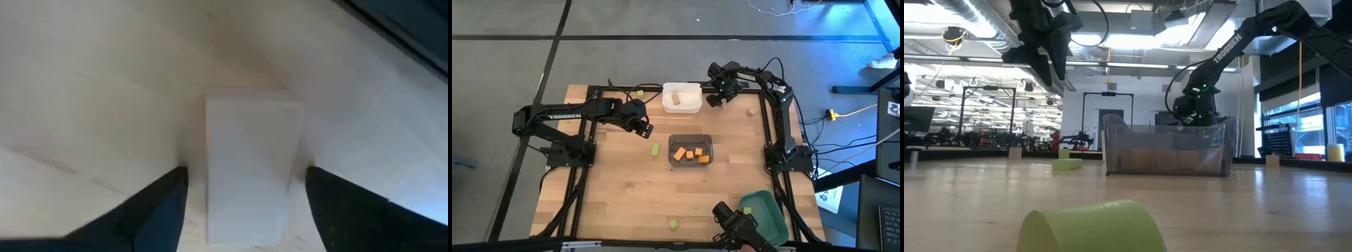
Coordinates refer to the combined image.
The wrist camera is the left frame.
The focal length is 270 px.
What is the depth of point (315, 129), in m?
0.097
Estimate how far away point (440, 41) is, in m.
0.078
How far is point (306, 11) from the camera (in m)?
0.079
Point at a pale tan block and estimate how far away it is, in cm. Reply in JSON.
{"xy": [253, 167], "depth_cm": 9.8}
